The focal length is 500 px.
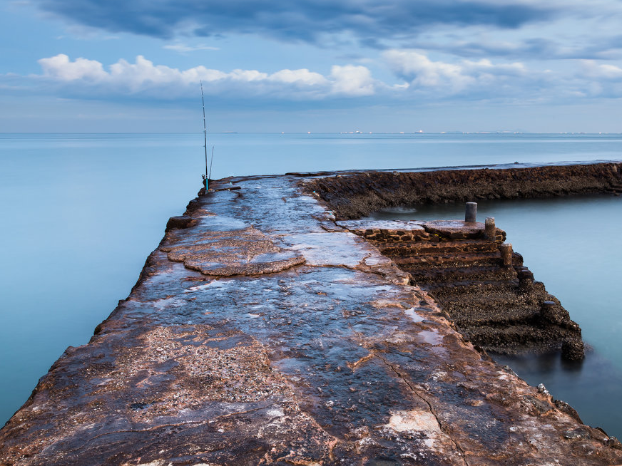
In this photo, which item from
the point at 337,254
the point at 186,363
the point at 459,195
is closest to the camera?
the point at 186,363

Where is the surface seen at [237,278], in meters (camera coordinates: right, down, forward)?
(-0.83, 0.53, 5.76)

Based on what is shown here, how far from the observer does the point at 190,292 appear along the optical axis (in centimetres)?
530

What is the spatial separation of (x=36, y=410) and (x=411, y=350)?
98.8 inches

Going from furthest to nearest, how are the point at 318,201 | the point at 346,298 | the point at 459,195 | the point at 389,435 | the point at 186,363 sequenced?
the point at 459,195 → the point at 318,201 → the point at 346,298 → the point at 186,363 → the point at 389,435

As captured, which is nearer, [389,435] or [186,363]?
[389,435]

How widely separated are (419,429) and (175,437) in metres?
1.34

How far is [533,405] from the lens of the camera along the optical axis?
3.03 meters

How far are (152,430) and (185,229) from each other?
6.42m

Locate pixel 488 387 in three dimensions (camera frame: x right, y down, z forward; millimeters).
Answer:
(1187, 1039, 3256)

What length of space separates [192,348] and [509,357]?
5.22 meters

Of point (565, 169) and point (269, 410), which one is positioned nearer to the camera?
point (269, 410)

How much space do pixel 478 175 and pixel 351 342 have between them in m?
23.5

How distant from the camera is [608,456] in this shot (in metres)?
2.56

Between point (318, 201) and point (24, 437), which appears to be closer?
point (24, 437)

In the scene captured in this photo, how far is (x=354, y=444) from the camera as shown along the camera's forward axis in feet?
8.56

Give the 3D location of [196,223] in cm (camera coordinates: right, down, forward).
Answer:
(-209, -18, 937)

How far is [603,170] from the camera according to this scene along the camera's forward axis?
1108 inches

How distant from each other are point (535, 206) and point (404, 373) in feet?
72.5

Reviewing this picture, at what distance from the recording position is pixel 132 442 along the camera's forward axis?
2.69 metres

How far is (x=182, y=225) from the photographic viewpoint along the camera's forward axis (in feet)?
30.0

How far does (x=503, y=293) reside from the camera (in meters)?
8.28

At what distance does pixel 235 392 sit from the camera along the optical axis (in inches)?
126
